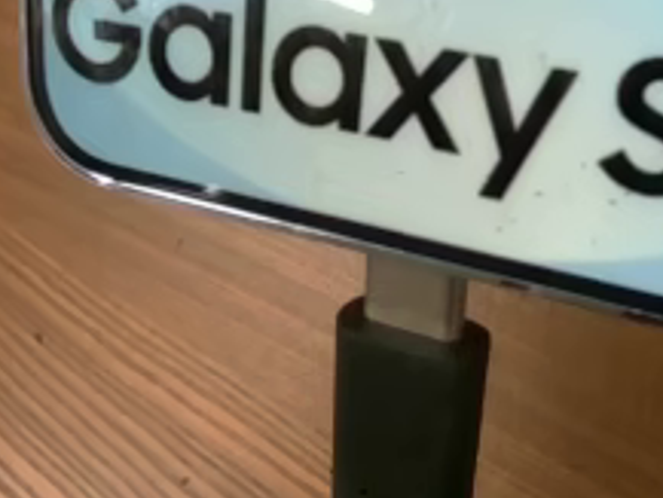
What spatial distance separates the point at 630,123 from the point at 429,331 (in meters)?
0.028

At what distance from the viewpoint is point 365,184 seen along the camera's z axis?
6.1 centimetres

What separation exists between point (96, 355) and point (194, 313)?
0.052 metres

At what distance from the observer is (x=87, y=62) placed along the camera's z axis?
0.066m

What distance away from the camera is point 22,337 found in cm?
47.6

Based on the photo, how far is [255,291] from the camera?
1.431 feet

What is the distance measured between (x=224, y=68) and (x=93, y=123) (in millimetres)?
11

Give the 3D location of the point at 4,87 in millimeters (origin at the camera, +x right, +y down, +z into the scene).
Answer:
(-166, -83, 516)

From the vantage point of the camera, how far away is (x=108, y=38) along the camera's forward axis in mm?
65

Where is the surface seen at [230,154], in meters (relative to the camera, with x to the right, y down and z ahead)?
(-0.006, -0.006, 0.064)

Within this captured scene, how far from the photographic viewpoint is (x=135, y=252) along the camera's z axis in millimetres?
464

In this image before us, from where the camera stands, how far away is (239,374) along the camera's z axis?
1.412 ft

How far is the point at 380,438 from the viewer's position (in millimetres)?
82

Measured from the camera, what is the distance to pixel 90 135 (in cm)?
6.8

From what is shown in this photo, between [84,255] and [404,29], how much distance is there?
0.435 m

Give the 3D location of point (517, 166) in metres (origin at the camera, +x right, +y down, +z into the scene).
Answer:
(0.011, -0.005, 0.056)

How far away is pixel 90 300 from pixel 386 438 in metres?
0.402

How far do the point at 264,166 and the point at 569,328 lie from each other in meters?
0.335
